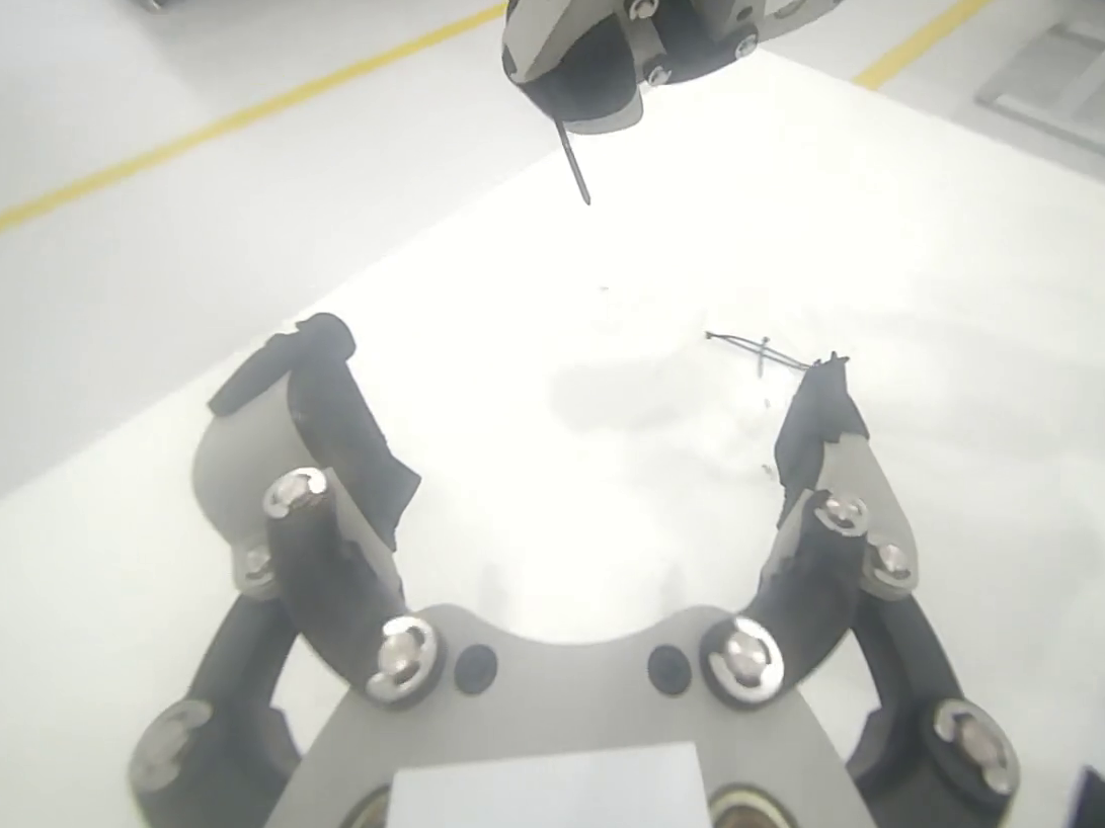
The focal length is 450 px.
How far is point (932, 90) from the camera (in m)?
1.787
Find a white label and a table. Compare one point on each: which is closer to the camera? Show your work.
White label: at (548, 816), depth ≈ 4.7 cm
Table: at (972, 273), depth ≈ 42.4 cm
Depths: 4.7 < 42.4
Closer: white label
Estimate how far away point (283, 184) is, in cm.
153.7
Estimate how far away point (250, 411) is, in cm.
8.7
